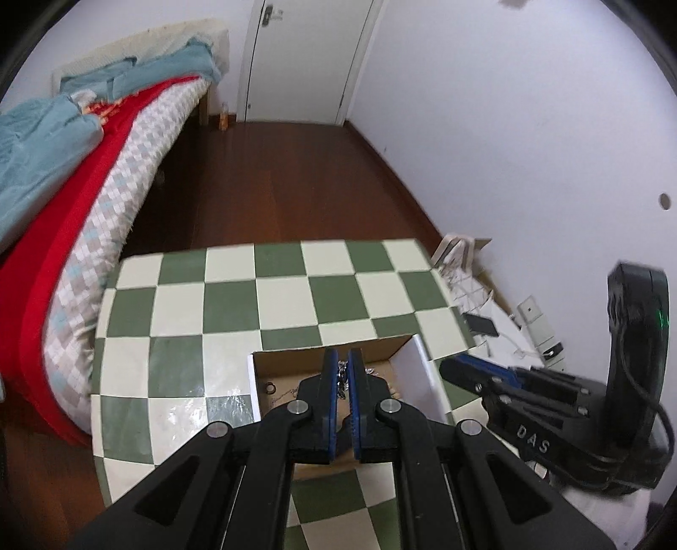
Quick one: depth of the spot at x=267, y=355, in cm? 23.5 centimetres from the camera.
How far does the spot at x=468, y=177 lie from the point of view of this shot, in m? That's 0.955 metres.
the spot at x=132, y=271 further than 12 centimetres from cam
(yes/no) Yes.
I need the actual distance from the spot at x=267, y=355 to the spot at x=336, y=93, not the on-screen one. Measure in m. Somewhere around 2.257 metres.
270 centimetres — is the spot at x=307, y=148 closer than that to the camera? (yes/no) Yes.
